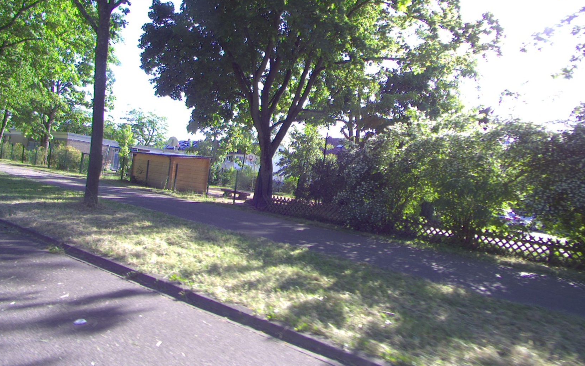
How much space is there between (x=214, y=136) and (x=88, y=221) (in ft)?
148

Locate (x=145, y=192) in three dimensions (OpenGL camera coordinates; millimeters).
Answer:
(-6946, -434, -16211)

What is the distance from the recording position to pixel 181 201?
1423 cm

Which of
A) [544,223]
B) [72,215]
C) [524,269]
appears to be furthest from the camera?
[544,223]

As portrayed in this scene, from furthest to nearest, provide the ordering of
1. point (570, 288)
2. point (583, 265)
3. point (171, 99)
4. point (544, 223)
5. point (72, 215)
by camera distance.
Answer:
1. point (171, 99)
2. point (544, 223)
3. point (583, 265)
4. point (72, 215)
5. point (570, 288)

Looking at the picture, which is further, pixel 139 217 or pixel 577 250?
pixel 577 250

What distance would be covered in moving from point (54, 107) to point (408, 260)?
3366 centimetres

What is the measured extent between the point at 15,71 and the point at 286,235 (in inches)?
813

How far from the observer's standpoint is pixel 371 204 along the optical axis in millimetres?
11178

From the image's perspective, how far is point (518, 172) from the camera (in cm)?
1024

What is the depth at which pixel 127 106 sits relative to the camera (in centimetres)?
7488

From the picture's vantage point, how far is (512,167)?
32.5 ft

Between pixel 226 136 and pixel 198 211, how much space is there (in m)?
42.3

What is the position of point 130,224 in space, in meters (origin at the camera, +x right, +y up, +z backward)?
(-3.57, -0.88, -7.56)

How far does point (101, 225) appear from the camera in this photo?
23.6 feet

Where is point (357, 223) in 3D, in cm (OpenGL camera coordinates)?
(222, -135, -1209)

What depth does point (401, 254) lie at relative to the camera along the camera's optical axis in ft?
27.8

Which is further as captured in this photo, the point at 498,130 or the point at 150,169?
the point at 150,169

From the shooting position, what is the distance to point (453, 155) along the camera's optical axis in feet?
34.0

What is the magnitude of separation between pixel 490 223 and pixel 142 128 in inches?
2991

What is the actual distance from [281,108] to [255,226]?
49.5 ft

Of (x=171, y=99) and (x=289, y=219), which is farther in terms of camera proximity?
(x=171, y=99)

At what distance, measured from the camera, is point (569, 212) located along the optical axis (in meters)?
8.69
